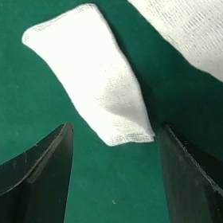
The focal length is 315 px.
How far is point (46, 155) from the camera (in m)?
0.102
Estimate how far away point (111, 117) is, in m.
0.158
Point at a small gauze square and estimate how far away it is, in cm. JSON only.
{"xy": [93, 73], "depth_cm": 14.9}
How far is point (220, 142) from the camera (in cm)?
13.1
